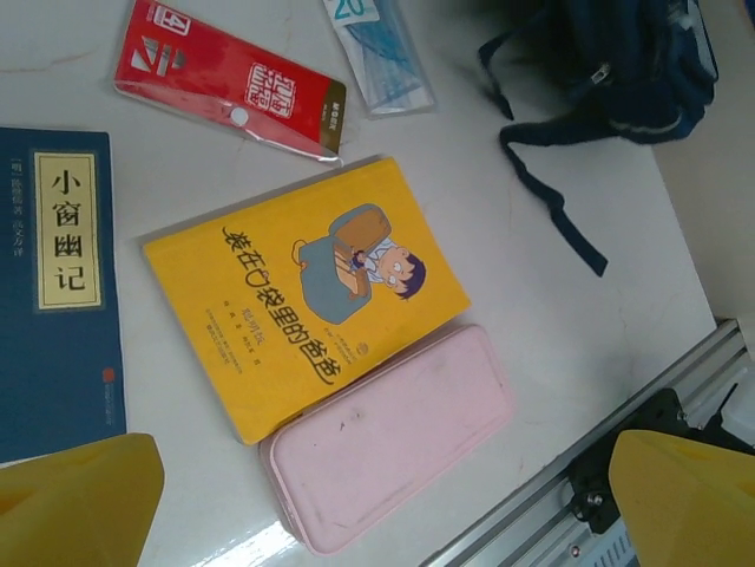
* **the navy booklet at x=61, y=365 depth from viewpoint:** 25cm
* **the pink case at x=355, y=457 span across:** 9cm
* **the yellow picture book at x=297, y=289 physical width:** 14cm
